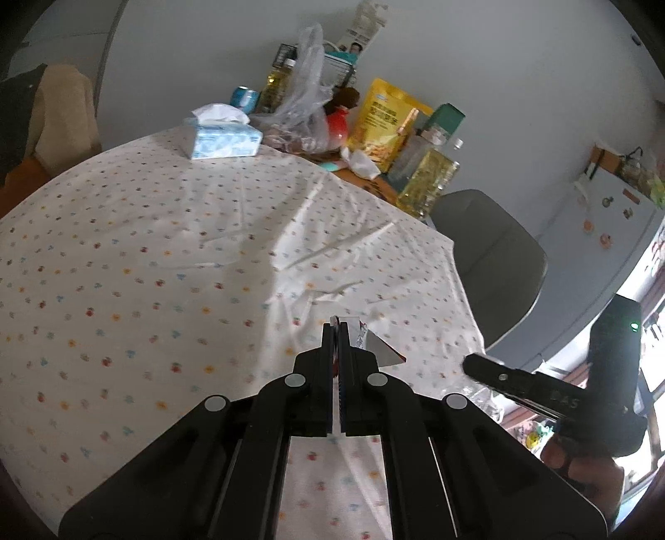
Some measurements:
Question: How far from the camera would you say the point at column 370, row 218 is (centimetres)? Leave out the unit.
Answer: 47.2

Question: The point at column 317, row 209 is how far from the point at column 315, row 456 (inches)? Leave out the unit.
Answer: 13.6

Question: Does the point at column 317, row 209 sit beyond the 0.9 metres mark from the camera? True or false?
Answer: false

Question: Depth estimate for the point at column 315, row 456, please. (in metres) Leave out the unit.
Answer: 0.144

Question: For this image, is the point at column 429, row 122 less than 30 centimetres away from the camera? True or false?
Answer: false

